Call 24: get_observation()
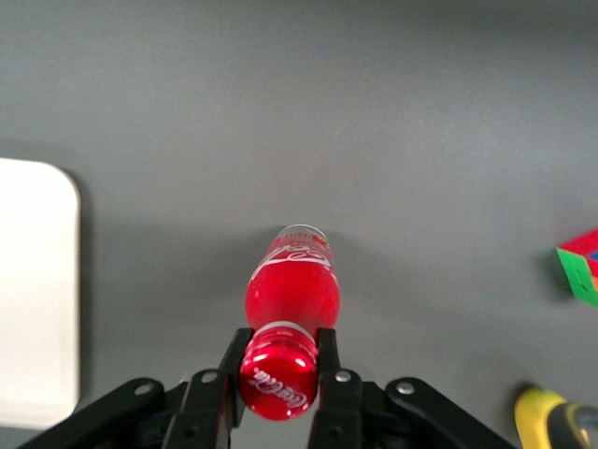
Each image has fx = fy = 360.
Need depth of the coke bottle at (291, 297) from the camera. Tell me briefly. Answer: That's 167 millimetres.
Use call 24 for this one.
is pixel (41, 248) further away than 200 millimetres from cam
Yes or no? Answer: yes
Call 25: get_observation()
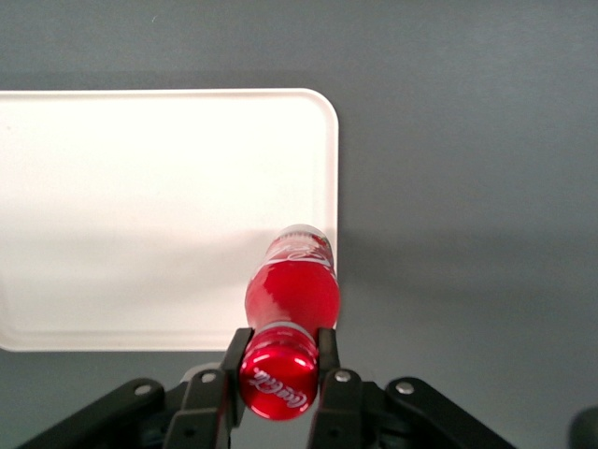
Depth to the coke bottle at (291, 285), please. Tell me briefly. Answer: Depth: 174 millimetres.
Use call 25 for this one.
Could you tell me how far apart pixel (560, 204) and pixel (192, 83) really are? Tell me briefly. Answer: Estimated: 387 millimetres.
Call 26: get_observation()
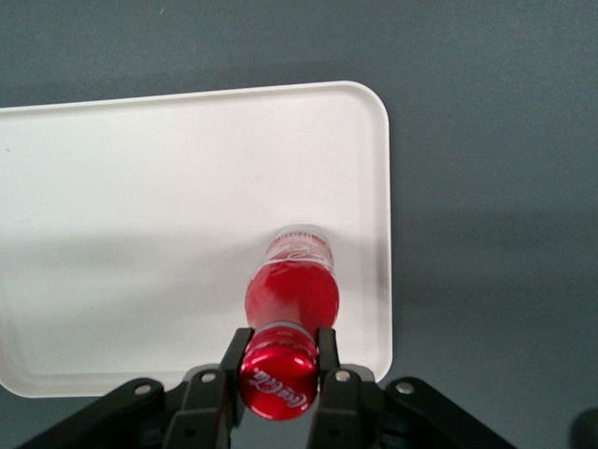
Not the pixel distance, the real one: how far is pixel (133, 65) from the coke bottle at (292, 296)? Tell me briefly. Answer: That's roughly 234 millimetres.
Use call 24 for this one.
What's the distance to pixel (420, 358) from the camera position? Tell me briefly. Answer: Its depth is about 343 millimetres.
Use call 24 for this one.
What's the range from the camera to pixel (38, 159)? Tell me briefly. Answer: That's 319 millimetres.
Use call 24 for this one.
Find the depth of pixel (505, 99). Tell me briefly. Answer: 308 millimetres.
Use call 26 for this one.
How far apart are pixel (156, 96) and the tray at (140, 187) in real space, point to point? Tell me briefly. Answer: That's roughly 75 millimetres.
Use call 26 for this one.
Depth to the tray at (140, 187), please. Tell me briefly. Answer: Estimated at 301 millimetres.
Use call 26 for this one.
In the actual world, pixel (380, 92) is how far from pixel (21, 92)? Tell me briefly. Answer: They're about 290 millimetres apart.
